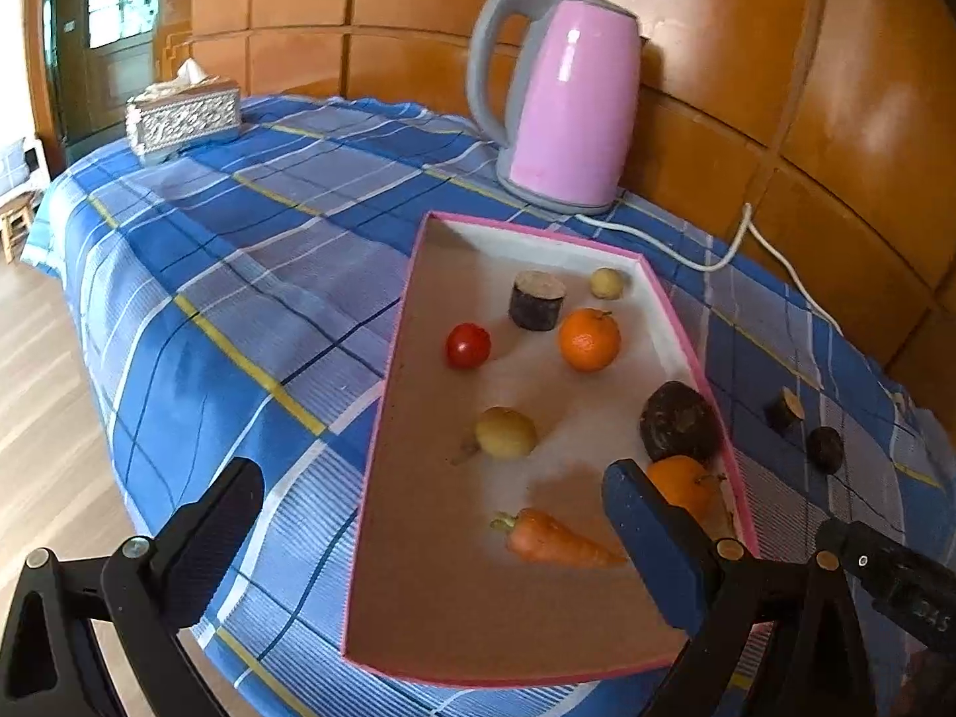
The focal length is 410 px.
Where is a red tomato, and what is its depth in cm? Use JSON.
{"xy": [466, 343], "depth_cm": 21.6}
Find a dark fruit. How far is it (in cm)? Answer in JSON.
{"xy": [679, 421], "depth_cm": 18.4}
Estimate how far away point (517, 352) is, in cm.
24.1
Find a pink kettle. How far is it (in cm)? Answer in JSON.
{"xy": [565, 134], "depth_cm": 34.7}
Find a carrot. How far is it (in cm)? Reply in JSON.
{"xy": [539, 538], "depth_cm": 14.2}
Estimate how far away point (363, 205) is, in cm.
36.7
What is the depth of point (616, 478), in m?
0.097
